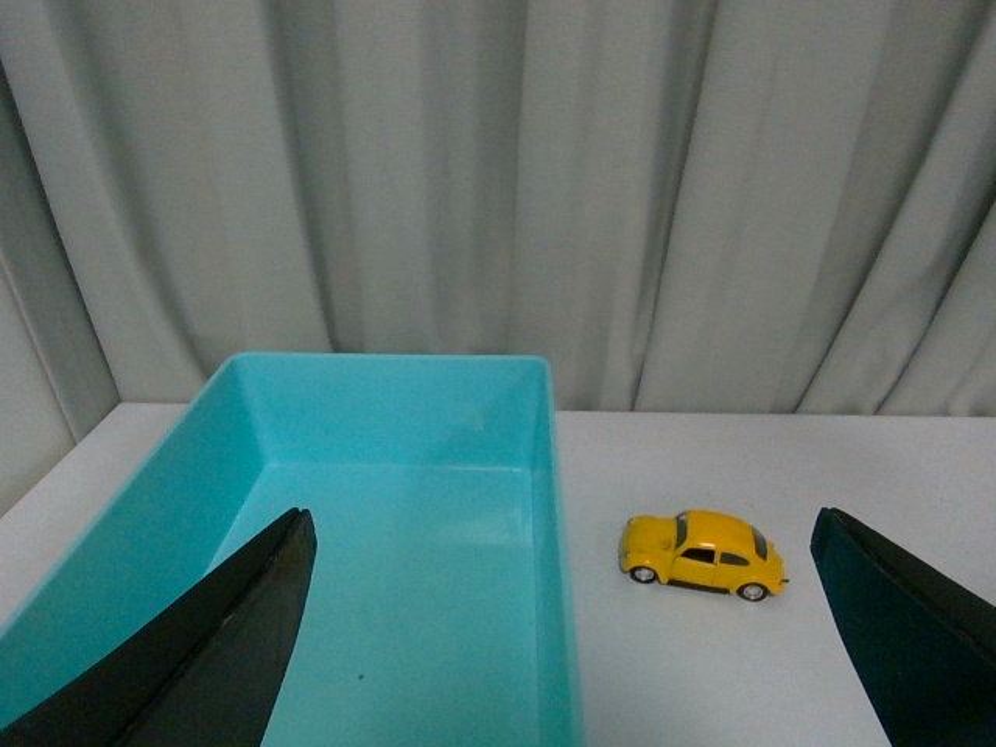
If the gripper moved right, as seen from its wrist camera, would that carry it toward the toy?
Yes.
Which way should the toy slide to get closer to the centre of the photo, left or right?
Left.
